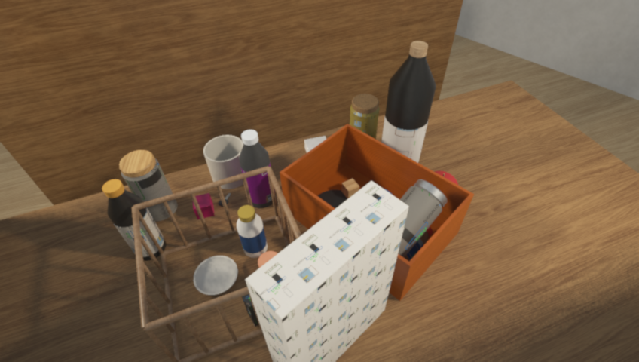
How far is the block seen at (204,206) located from the bottle seen at (124,216)?
1: 3.1 in
2: 14.4 in
3: 6.6 in
4: 1.4 in
-> 3
Depth check: which is nearer the camera, pixel (416,290) or the box seen at (330,279)?
1: the box seen at (330,279)
2: pixel (416,290)
-> 1
What's the camera's distance to the bottle seen at (124,216)?
1: 46.5 in
2: 84.7 in
3: 154.3 in
4: 25.5 in
-> 4
Calculate the distance from the box seen at (330,279) to pixel (445,14).
1: 45.6 in
2: 76.2 in
-> 1
Let me know the depth of the block seen at (204,206).
1: 31.0 in
2: 63.1 in
-> 1
